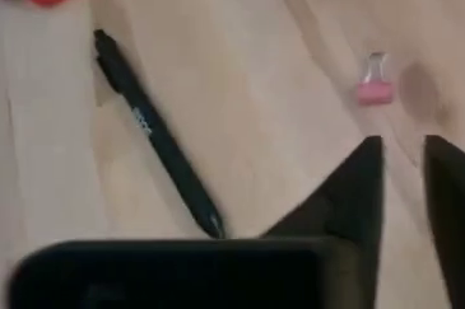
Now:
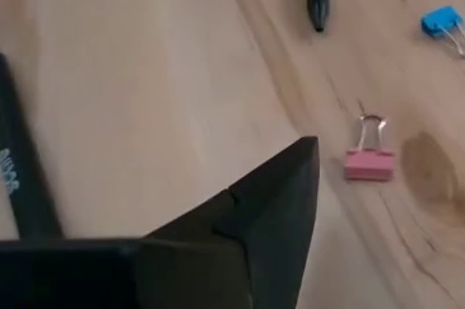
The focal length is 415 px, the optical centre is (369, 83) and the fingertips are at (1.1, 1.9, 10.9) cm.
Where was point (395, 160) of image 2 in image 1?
[394, 86]
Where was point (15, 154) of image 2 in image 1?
[144, 111]
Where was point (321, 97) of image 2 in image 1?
[337, 41]
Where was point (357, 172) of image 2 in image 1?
[366, 99]
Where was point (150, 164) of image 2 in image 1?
[227, 106]
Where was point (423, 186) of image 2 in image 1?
[416, 104]
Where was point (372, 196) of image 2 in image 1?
[379, 116]
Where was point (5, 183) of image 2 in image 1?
[143, 129]
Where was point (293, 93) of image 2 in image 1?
[316, 40]
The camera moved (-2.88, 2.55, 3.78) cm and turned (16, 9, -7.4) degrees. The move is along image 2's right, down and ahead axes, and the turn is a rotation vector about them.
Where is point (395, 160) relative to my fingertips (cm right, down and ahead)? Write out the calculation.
Match in image 1: (394, 86)
Lens distortion: small
Corrected for the turn = (394, 86) rotated by (-16, -9, 7.4) degrees = (320, 204)
Disparity in x = 320 - 395 = -75 px
Pixels from centre = 320 - 369 = -49 px
Depth = (focal length * move right - pixels from centre * move ahead) / disparity = (415 * (-2.88) - (-49) * 3.78) / (-75) = (-1195.2 - (-185.22)) / (-75) = -1009.98 / (-75) = 13.5 cm
Right of the camera = (x - centre x) * depth / focal length = (395 - 369) * 13.5 / 415 = 0.8 cm
Down from the camera = (y - centre y) * depth / focal length = (160 - 83) * 13.5 / 415 = 2.5 cm
Offset = (right, down, depth) - fingertips = (0.8, 2.5, 13.5) - (1.1, 1.9, 10.9) = (-0.3, 0.6, 2.6) cm
If I closed now, would that point be between the fingertips? no
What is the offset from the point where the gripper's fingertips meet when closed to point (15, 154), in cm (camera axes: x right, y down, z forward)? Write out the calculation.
Match in image 1: (144, 111)
Lens distortion: small
Corrected for the turn = (144, 111) rotated by (-16, -9, 7.4) degrees = (25, 203)
Disparity in y = 203 - 154 = 49 px
Pixels from centre = 203 - 83 = 120 px
Depth = (focal length * move down - pixels from centre * move ahead) / disparity = (415 * 2.55 - 120 * 3.78) / 49 = (1058.25 - 453.6) / 49 = 604.65 / 49 = 12.3 cm
Right of the camera = (x - centre x) * depth / focal length = (15 - 369) * 12.3 / 415 = -10.5 cm
Down from the camera = (y - centre y) * depth / focal length = (154 - 83) * 12.3 / 415 = 2.1 cm
Offset = (right, down, depth) - fingertips = (-10.5, 2.1, 12.3) - (1.1, 1.9, 10.9) = (-11.6, 0.2, 1.4) cm
If I closed now, would that point be between the fingertips? no
